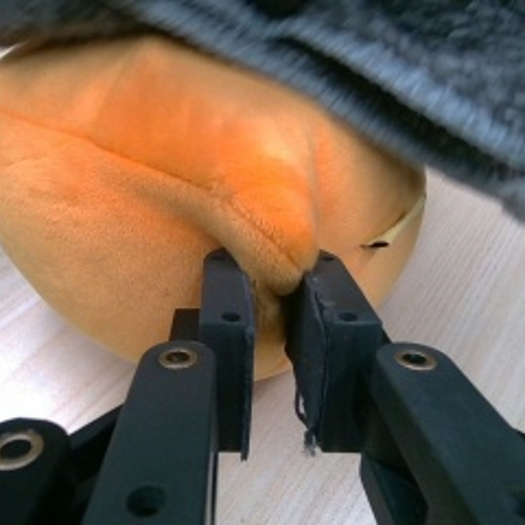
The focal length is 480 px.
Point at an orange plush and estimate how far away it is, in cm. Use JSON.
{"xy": [141, 158], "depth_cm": 9.5}
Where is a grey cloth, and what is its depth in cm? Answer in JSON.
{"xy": [477, 84], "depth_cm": 9.6}
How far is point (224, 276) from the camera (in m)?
0.090
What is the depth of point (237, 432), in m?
0.081
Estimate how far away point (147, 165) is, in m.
0.095
